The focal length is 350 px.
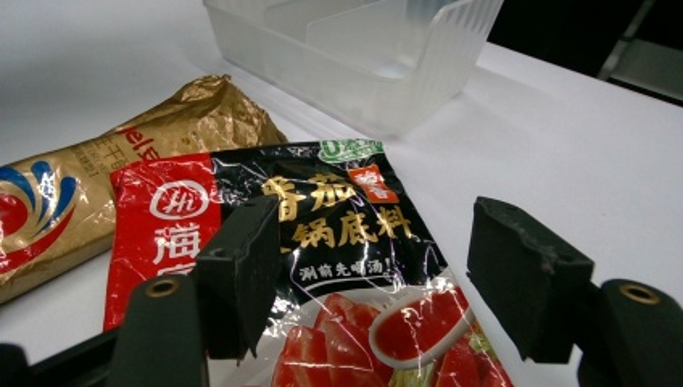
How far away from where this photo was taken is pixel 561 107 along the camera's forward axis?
312mm

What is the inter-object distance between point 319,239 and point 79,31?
40.7 cm

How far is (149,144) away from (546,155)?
26.9 centimetres

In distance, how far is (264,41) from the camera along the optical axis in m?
0.278

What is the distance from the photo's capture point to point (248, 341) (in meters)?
0.072

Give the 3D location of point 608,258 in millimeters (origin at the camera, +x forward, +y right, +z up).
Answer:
(194, 149, -37)

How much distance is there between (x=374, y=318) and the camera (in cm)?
13.5

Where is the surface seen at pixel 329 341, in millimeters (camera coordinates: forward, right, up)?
(125, -4, -53)

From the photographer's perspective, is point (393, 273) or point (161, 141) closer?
point (393, 273)

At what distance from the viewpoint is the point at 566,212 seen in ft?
0.716

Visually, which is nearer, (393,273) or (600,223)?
(393,273)

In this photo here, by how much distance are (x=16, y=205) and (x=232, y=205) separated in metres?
0.102

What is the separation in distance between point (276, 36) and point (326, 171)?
0.456ft

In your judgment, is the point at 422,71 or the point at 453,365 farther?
the point at 422,71

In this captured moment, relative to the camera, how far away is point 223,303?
0.067 m

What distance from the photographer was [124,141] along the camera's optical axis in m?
0.194

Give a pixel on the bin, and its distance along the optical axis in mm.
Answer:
(363,57), 325 mm

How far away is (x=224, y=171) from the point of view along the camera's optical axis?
0.588 feet
